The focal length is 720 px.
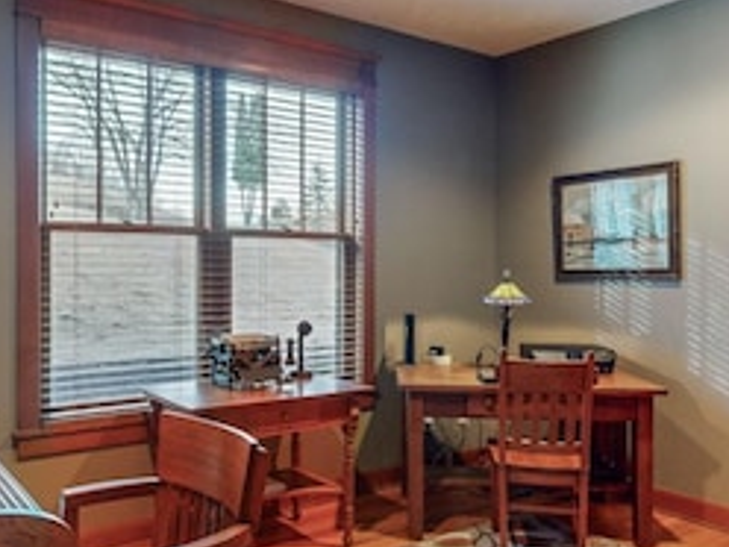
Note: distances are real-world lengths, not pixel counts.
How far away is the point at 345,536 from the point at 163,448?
170cm

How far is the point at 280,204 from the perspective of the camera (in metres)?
3.80

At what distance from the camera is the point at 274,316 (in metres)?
3.82

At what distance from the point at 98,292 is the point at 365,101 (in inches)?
71.7

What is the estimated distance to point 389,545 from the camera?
336 cm

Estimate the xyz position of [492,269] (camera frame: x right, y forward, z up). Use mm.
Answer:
(797, 4736, 32)

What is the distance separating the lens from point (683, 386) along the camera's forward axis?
3821mm

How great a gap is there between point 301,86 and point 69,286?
5.22ft

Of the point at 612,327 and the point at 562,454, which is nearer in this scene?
the point at 562,454

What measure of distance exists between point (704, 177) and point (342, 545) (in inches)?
99.0

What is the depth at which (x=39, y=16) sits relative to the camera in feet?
9.66

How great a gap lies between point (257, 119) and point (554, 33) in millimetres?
1869

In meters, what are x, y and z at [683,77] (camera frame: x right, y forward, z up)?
(1.60, 3.81, 1.00)

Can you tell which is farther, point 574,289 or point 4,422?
point 574,289

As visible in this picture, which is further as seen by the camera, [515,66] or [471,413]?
[515,66]

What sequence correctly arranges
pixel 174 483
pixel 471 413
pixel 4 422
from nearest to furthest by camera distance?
pixel 174 483, pixel 4 422, pixel 471 413

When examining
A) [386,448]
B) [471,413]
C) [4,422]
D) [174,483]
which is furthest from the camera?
[386,448]

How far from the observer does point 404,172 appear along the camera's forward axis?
427 centimetres

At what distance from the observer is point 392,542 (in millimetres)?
3403

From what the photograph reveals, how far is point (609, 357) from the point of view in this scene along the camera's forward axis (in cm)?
396

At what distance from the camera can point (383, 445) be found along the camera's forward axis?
420 cm

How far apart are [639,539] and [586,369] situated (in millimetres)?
935

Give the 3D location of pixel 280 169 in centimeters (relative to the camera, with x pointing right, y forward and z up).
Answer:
(-46, 380, 55)
